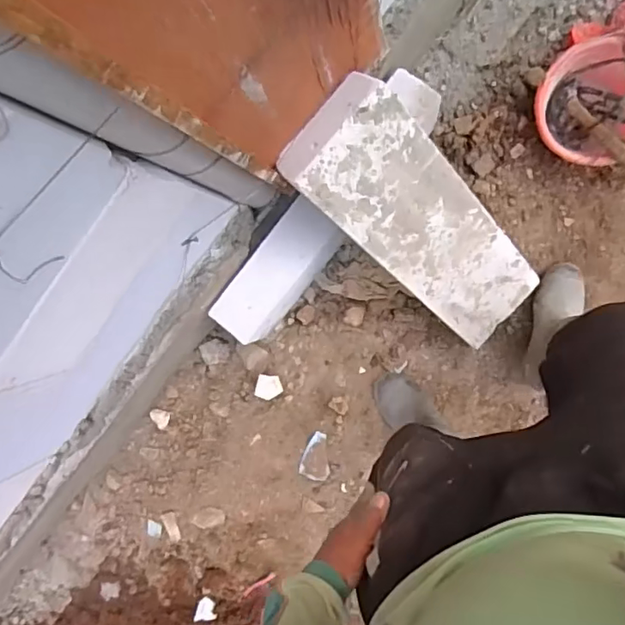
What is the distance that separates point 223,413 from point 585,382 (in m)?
0.84

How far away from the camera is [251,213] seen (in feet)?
3.35

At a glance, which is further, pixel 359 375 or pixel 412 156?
pixel 359 375

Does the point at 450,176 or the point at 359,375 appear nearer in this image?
the point at 450,176

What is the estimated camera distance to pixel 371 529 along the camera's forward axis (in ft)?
1.96

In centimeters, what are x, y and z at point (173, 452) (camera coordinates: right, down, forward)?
(-33.4, 33.8, 133.5)

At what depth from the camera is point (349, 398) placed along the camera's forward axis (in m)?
1.25

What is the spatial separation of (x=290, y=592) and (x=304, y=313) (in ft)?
2.56

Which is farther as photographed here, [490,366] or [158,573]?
[158,573]

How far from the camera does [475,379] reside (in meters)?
1.22

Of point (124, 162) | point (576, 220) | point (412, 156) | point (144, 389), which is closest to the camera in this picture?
point (124, 162)

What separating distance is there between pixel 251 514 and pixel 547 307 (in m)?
0.80

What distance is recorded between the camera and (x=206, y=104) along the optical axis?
588 millimetres

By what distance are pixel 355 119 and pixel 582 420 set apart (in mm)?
504

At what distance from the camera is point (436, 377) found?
49.41 inches

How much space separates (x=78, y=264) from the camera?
63.6 cm

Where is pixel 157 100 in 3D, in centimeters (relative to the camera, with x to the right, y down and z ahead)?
(-13.0, -17.7, 45.8)

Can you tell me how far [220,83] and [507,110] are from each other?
0.85 meters

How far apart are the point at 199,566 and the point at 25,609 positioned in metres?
0.49

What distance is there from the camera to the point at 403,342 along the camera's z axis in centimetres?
125.2

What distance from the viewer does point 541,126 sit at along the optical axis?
1.14m

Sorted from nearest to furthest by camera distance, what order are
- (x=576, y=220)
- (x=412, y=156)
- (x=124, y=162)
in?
1. (x=124, y=162)
2. (x=412, y=156)
3. (x=576, y=220)

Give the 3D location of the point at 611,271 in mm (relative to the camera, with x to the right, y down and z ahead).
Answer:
(624, -85, 1150)
